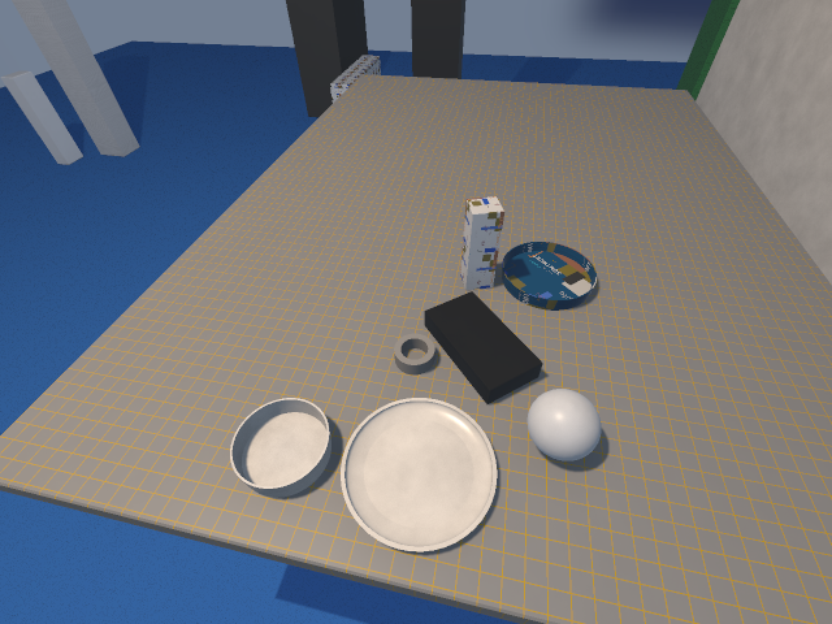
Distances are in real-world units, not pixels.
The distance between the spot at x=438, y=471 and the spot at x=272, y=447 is 7 inches.
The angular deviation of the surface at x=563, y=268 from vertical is 90 degrees.
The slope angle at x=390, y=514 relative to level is 2 degrees.
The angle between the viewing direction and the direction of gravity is 45 degrees.
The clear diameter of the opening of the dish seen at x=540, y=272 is 5 inches.
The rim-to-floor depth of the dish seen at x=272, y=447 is 1 inch.
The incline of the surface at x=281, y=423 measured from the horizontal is 1 degree.
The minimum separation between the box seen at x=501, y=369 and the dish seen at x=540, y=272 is 2 inches.
